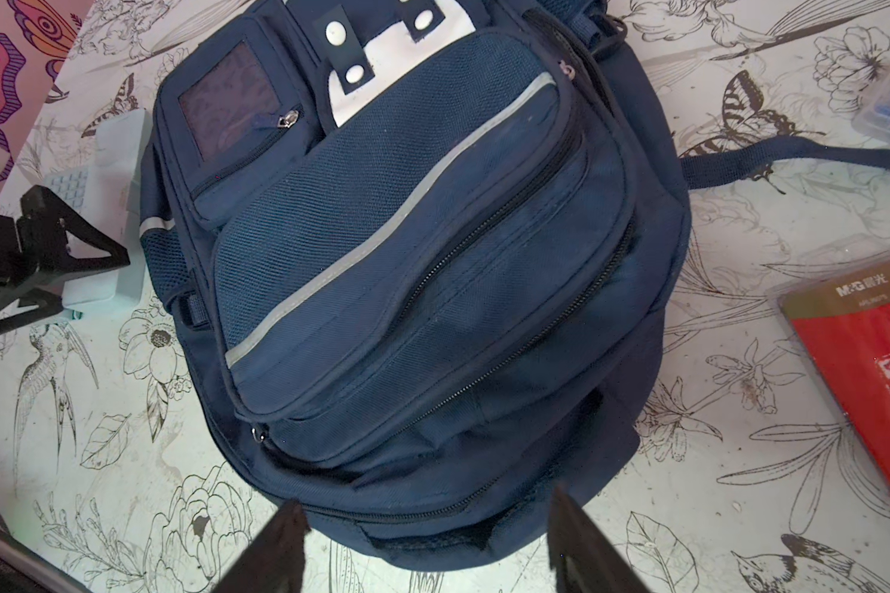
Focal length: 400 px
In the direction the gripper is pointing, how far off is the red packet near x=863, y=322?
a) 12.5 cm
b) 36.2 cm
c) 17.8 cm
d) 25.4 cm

a) 12.5 cm

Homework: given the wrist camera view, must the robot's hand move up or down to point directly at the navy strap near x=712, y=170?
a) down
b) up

b) up

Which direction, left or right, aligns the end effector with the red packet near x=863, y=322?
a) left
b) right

b) right

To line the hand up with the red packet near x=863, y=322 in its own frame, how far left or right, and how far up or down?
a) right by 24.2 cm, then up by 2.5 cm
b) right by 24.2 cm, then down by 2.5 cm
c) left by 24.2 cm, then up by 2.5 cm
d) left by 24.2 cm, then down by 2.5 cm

b) right by 24.2 cm, then down by 2.5 cm

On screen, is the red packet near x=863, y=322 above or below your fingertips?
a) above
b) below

a) above

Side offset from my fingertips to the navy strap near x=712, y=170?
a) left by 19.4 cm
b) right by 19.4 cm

b) right by 19.4 cm

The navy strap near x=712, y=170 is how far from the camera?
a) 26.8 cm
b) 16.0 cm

a) 26.8 cm

